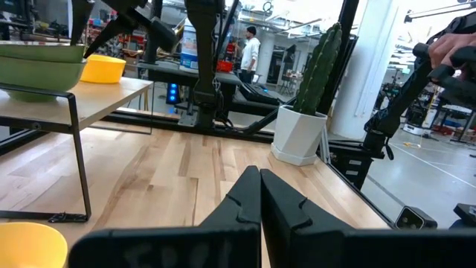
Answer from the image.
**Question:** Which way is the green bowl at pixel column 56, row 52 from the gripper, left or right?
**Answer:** Left.

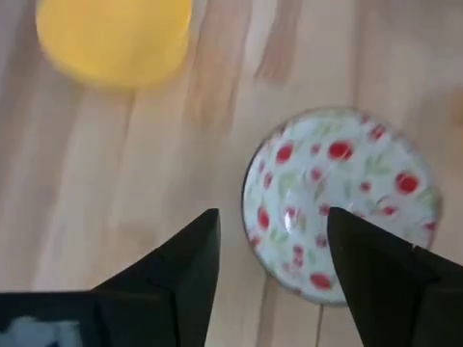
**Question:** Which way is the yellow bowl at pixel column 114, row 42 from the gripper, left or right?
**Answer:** Left.

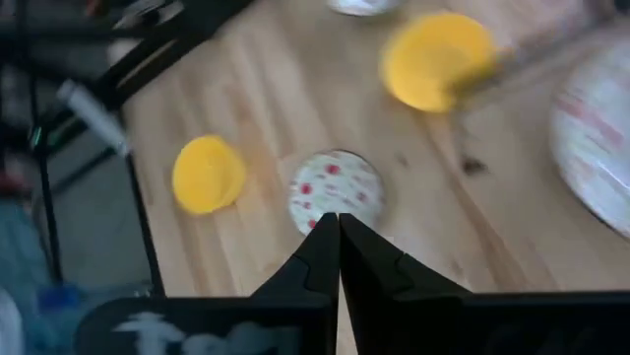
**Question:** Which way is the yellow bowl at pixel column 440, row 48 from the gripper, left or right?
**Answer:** Right.

